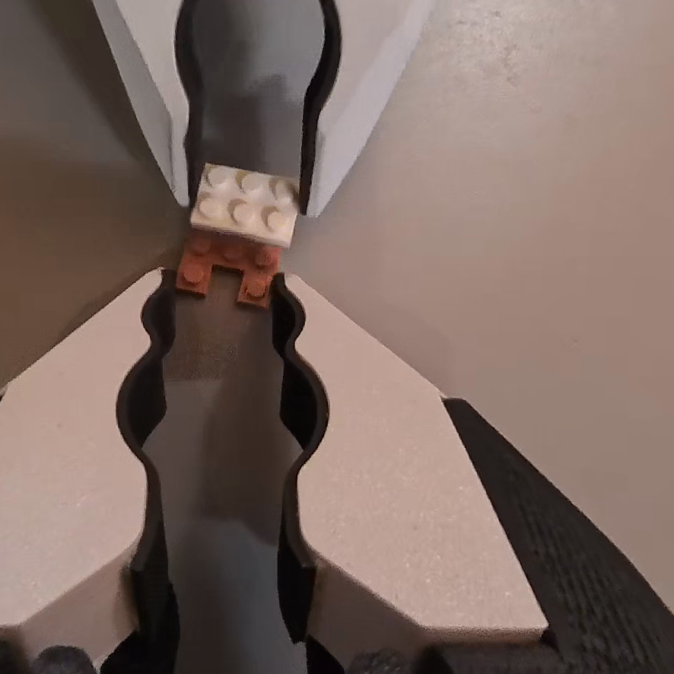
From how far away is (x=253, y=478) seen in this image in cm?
14.5

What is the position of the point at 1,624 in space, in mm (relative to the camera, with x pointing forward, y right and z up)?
(59, -35, -30)

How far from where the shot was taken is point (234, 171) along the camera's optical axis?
5.65 inches

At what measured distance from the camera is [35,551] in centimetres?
6.6

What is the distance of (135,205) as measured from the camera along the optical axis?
0.153 m

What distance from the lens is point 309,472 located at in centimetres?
8.3

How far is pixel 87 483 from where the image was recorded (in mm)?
76

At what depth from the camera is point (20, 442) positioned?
80 millimetres

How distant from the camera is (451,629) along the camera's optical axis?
67 mm

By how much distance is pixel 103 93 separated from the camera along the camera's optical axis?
15.9 centimetres
